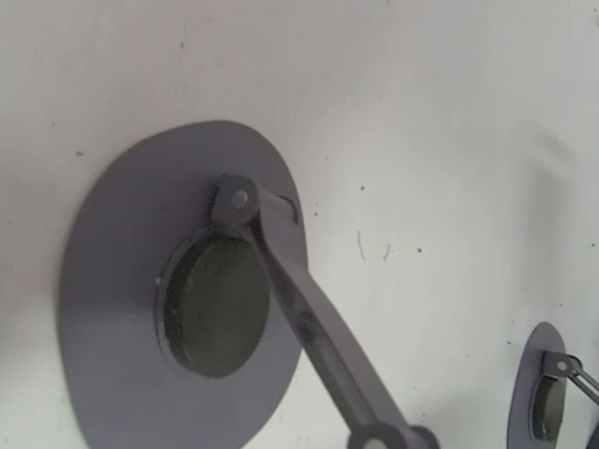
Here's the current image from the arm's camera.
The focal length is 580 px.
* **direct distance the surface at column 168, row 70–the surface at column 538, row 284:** 271mm
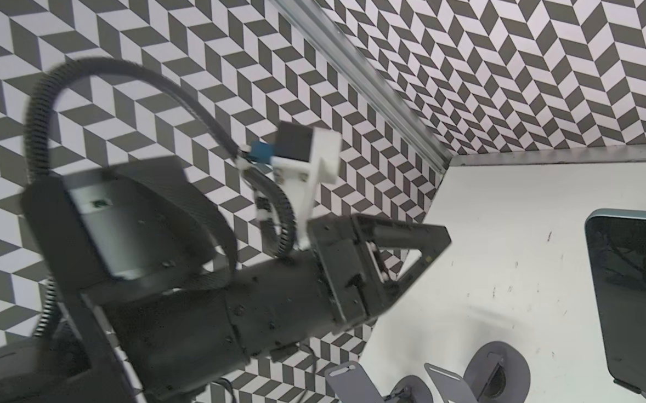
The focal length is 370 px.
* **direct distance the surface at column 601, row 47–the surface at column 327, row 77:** 385mm
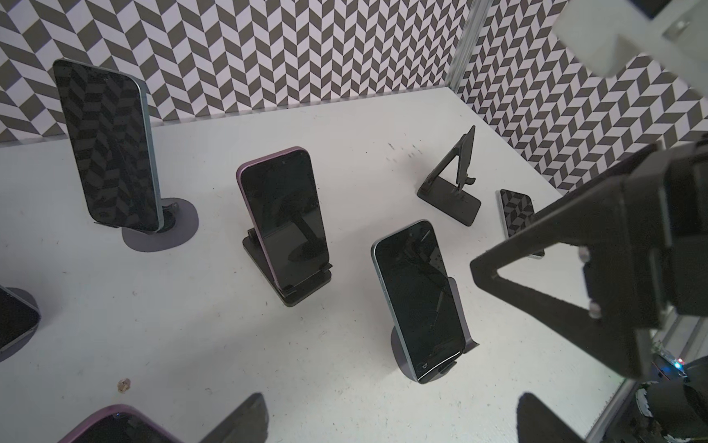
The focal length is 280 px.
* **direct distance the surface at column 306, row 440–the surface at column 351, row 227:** 269mm
